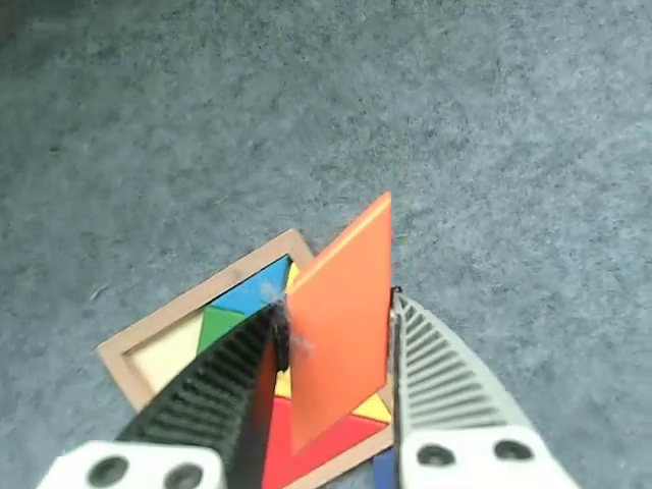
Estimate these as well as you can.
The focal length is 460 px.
the camera and the grey-blue carpeted table at pixel (489, 122) less than 0.4m apart?
Answer:
Yes.
How far back from the lens is the square wooden tray at pixel (183, 303)?
Answer:
0.232m.
How far away does the surface at (534, 318) sit from the point where this was shot?
Answer:
0.236m.
what is distance between the grey-blue carpeted table at pixel (489, 122) and the square wooden tray at pixel (183, 303)
Answer:
0.179m.
Give the 3D distance separating the surface at (492, 315) and the surface at (71, 193).
Answer:
0.227m.
Kindly provide the distance between the surface at (116, 239) and the surface at (534, 318).
Answer:
0.220m.
The surface at (347, 28) is how far from the surface at (63, 108)?
Answer:
0.153m.
